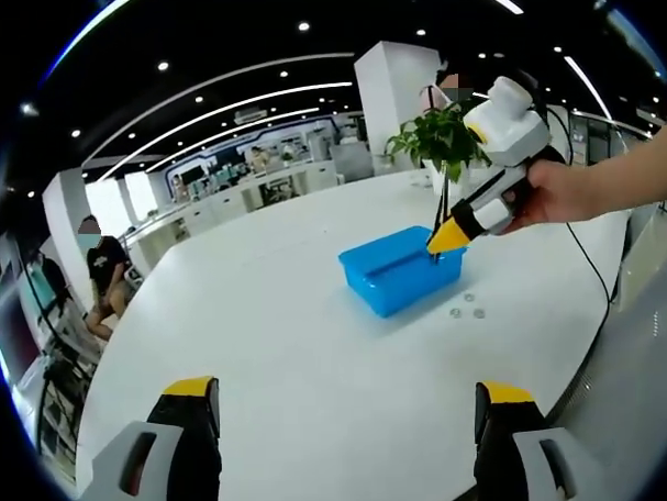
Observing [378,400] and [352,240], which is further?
[352,240]

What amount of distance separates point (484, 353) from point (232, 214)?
261.3cm

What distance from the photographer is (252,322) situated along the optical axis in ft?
1.135

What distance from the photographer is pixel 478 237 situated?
1.404ft

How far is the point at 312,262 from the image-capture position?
1.591 feet

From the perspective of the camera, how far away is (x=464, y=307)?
0.274 m

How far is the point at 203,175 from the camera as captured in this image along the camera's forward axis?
4256mm

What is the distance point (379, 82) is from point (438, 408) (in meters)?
3.423

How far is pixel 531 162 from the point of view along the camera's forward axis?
0.460 feet

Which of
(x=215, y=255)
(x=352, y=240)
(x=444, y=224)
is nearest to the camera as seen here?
(x=444, y=224)

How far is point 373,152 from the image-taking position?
3.336 metres

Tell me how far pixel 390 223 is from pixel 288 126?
17.145 feet

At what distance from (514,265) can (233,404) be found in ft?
1.583

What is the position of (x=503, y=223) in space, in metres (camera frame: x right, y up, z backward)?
(0.161, 0.029, -0.176)

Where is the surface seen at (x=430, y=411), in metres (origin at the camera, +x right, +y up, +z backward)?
(0.089, -0.150, -0.165)

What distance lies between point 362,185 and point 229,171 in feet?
14.554

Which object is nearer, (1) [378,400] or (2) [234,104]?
(1) [378,400]

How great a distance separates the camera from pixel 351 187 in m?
1.074

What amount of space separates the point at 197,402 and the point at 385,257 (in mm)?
362

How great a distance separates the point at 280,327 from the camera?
32.3 cm

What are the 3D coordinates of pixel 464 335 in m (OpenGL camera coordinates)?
(0.157, -0.101, -0.233)

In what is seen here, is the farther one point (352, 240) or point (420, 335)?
point (352, 240)

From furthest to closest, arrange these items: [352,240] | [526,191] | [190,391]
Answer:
1. [352,240]
2. [526,191]
3. [190,391]
